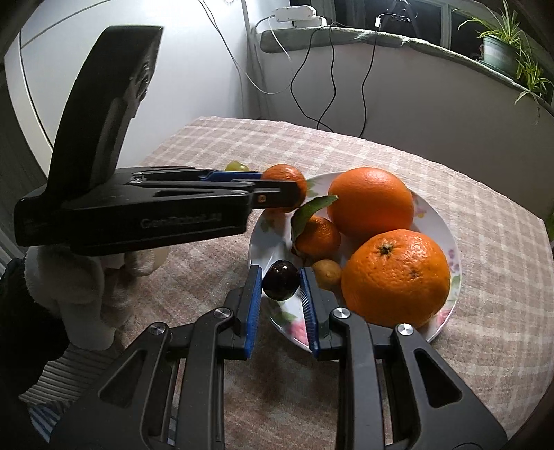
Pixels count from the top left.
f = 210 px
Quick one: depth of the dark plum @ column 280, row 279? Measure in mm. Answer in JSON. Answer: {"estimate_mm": 118}
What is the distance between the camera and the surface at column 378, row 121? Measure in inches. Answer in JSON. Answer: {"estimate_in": 20.3}
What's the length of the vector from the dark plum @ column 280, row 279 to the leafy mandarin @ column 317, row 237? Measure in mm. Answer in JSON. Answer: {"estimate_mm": 49}
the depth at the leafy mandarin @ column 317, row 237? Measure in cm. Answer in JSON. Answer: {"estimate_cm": 15.3}
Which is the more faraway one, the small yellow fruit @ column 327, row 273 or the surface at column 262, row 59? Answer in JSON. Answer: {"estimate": "surface at column 262, row 59"}
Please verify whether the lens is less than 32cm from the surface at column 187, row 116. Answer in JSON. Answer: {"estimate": false}
